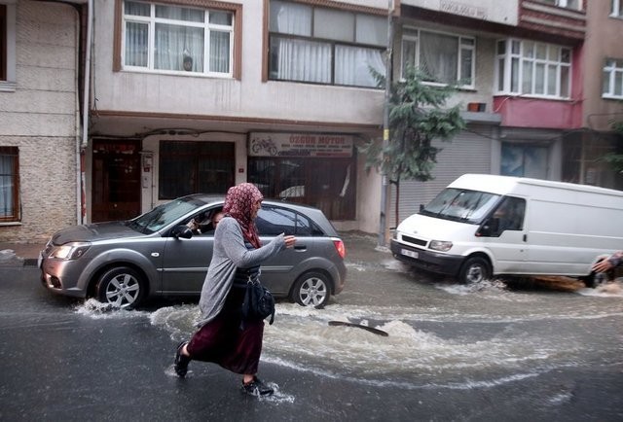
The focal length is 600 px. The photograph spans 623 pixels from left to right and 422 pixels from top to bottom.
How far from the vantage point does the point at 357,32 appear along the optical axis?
563 inches

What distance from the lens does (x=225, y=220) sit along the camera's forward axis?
14.9 feet

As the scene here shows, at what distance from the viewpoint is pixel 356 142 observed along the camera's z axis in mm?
16188

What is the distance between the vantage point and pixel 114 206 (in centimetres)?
1404

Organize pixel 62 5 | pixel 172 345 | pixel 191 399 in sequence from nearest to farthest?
1. pixel 191 399
2. pixel 172 345
3. pixel 62 5

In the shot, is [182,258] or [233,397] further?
[182,258]

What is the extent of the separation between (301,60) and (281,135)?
2.21 metres

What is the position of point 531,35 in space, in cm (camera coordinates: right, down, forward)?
(634, -507, 1728)

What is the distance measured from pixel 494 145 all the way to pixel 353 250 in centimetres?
625

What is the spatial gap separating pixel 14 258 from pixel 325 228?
578 cm

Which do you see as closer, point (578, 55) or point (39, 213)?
point (39, 213)

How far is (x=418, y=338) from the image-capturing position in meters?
6.91

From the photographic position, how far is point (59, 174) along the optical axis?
38.9 ft

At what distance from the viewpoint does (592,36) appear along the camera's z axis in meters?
18.5

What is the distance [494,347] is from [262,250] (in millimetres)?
3693

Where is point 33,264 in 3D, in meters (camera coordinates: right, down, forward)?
(-4.68, 0.91, 10.08)

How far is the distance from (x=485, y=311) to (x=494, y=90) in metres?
9.99

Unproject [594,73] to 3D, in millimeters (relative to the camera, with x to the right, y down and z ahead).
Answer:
(8751, -4263, 18516)

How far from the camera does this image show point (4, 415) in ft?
14.0

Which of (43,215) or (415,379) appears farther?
(43,215)

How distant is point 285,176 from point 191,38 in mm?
4394

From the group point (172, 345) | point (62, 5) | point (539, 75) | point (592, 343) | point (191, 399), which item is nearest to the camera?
point (191, 399)

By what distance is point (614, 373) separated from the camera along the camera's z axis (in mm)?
6121
